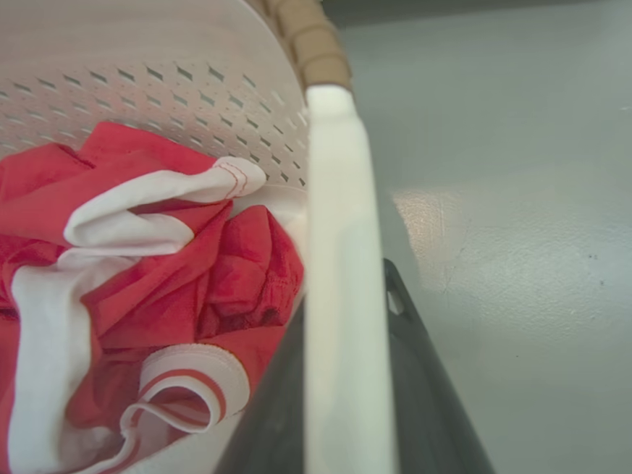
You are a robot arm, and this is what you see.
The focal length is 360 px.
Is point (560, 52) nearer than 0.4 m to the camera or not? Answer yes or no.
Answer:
Yes.
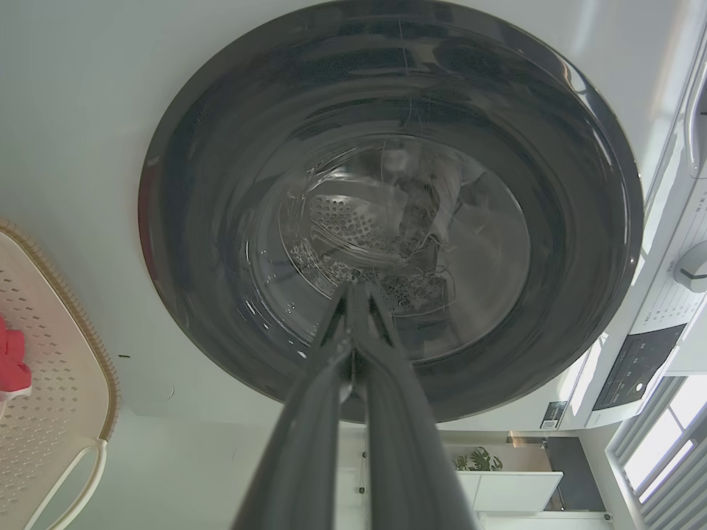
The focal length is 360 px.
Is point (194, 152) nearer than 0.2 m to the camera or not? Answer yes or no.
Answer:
No.
